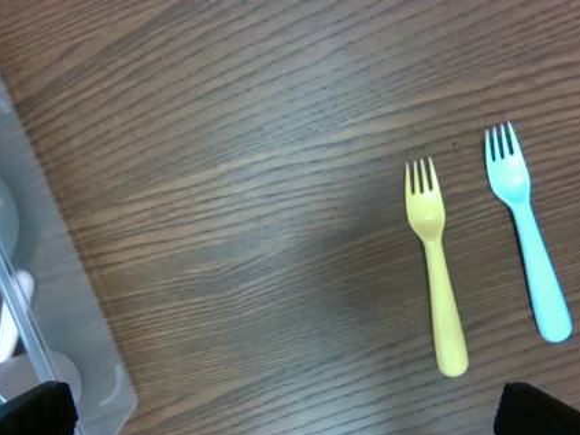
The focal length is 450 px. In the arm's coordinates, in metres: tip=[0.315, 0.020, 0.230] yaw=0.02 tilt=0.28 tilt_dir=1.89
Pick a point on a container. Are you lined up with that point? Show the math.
Container: at (8, 260)
Spot straight below the gripper: (308, 242)
Gap right in the image ≈ -0.173 m
Gap up in the image ≈ 0.000 m
Image right, in the arm's axes = (cos(yaw), sin(yaw)) = (cos(0.02), sin(0.02)) = (1.000, 0.020)
Image up, in the arm's axes = (-sin(yaw), cos(yaw)) = (-0.020, 1.000)
Move = gap right × image right + gap up × image up = -0.173 × (1.000, 0.020) + 0.000 × (-0.020, 1.000) = (-0.173, -0.003) m
New position = tip + move = (0.315, 0.020) + (-0.173, -0.003) = (0.142, 0.017) m
Length of the move = √((-0.173)² + (-0.003)²) = 0.173 m
Lined up (within 0.02 m)? 0.173 ≥ 0.02, so no
